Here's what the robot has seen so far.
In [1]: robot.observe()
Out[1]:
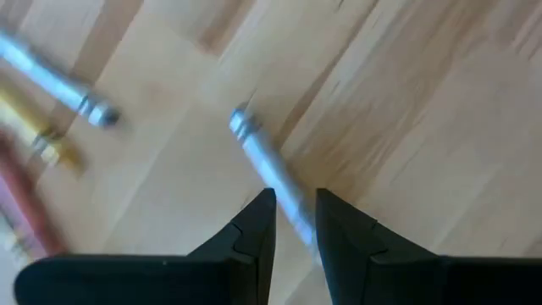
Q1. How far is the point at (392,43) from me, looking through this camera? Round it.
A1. Its depth is about 0.12 m.

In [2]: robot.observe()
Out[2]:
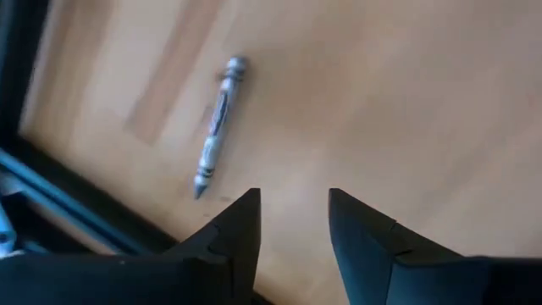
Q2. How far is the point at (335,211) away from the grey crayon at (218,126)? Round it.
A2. About 0.09 m, straight-line.

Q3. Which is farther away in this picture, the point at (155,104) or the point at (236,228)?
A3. That's the point at (155,104).

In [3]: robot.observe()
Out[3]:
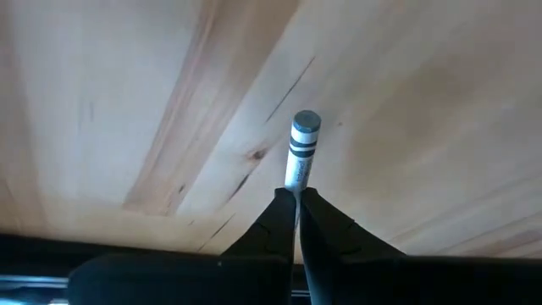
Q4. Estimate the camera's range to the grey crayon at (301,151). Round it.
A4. Somewhere near 0.09 m.

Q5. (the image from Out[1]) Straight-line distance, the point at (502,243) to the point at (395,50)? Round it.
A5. Best guess: 0.10 m.

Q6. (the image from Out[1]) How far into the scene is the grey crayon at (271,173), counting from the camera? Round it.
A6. 0.12 m from the camera.

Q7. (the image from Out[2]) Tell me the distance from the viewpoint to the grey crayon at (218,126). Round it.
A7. The camera is 0.16 m from the grey crayon at (218,126).

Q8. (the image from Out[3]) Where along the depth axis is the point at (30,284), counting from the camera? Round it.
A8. That's 0.15 m.

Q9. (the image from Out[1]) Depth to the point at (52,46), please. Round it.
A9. It's about 0.13 m away.

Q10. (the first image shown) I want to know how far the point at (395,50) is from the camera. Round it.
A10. Close to 0.12 m.

